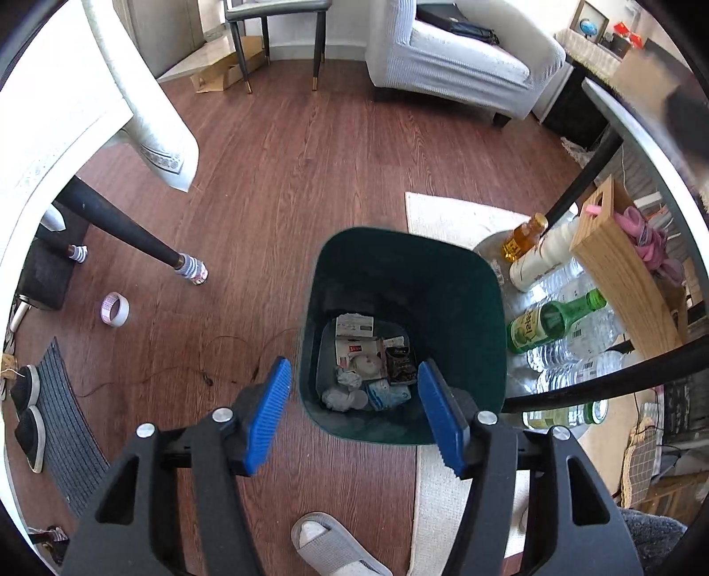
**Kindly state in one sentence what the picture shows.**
The picture shows a blue-tipped gripper over an open, dark green bin in a furnished room, with a group of bottles nearby.

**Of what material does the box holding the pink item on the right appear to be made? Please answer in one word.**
Wood

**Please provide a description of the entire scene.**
A gripper with two blue-tipped fingers is positioned above a dark green bin containing a few pieces of refuse on a reddish-brown floor. Several bottles stand to the right of the bin, and a table leg and a roll of tape are visible to the left. A light-coloured armchair and a chair with dark legs appear in the background.

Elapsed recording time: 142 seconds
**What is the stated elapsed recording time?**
The stated elapsed recording time is 142 seconds.

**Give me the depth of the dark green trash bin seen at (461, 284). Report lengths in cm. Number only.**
35.0

